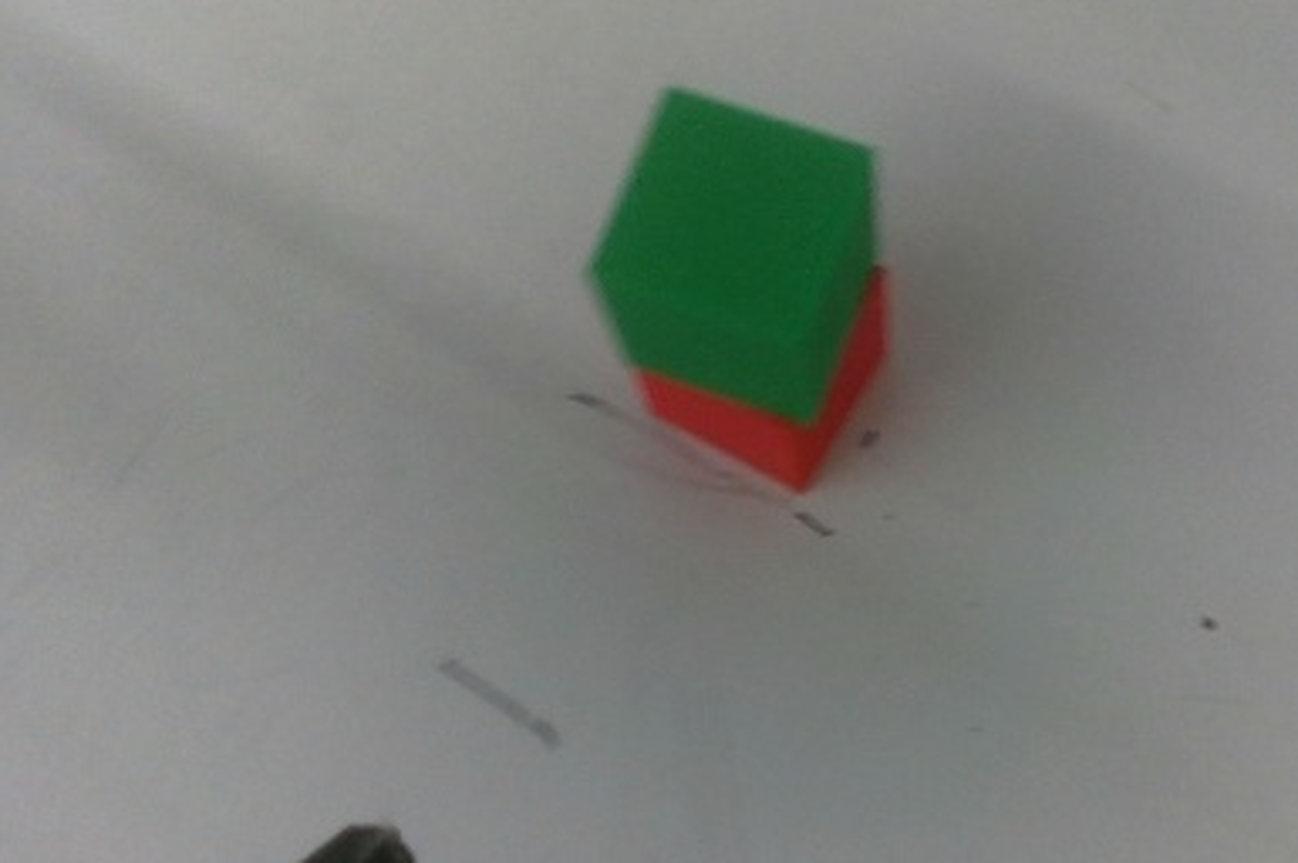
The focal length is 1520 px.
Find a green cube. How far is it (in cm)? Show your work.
Pixel: (733, 257)
Edges: (691, 381), (781, 123)
Span in the image = sqrt((781 - 691)**2 + (381 - 123)**2) = 273 px
Real span ~ 6.5 cm
Depth = focal length * real span / span in the image = 1520 * 6.5 / 273 = 36.2 cm
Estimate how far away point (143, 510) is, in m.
0.43
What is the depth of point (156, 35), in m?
0.48
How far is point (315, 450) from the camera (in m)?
0.43
